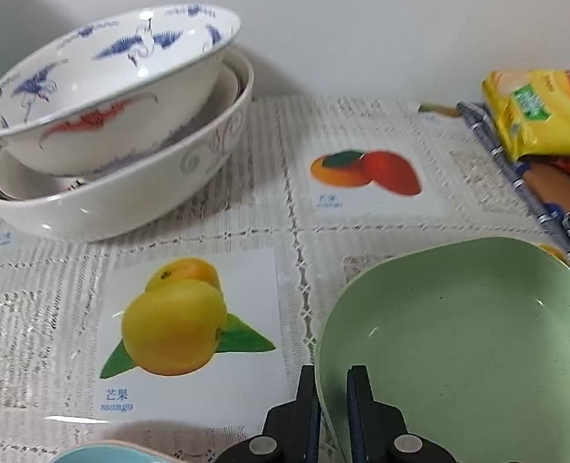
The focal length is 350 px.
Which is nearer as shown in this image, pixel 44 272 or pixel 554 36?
pixel 44 272

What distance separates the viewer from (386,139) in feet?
0.94

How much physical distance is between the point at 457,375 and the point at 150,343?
0.466 feet

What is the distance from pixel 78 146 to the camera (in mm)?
146

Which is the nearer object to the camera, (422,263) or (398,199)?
(422,263)

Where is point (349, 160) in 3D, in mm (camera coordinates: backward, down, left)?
(-262, -54, -48)

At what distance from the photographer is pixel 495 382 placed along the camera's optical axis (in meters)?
0.12

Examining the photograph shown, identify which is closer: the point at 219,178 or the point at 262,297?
the point at 262,297

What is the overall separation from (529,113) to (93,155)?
1.044 feet

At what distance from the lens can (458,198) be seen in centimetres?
24.5

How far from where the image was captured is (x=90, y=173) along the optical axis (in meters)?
0.16

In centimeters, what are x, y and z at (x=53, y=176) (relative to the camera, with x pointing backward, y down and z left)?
(-16.6, -3.5, 13.0)

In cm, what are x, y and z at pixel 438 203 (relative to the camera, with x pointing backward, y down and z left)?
(-23.8, -2.2, -11.0)

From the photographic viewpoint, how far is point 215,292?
0.582 ft

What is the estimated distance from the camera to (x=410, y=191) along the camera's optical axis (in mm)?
244

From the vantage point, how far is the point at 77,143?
0.474 ft

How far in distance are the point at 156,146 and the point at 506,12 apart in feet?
1.21

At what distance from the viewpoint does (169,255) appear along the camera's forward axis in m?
0.20

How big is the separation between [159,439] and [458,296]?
15.0 centimetres

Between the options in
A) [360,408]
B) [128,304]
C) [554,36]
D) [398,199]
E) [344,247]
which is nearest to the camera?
[360,408]

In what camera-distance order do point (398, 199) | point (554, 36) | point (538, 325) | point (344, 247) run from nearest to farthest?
point (538, 325), point (344, 247), point (398, 199), point (554, 36)

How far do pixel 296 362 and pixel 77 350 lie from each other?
118 millimetres

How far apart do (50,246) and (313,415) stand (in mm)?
210
